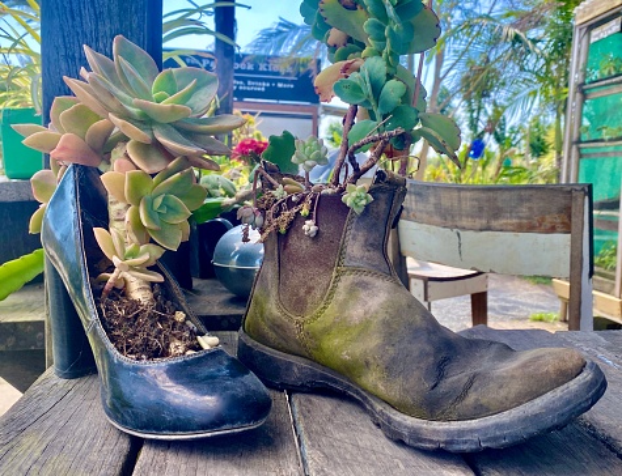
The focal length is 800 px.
* **distance between the black high heel shoe at pixel (121, 377) and the succulent plant at pixel (155, 106):** 21.1 centimeters
* **the boot sole at pixel (430, 429) span:** 25.1 centimeters
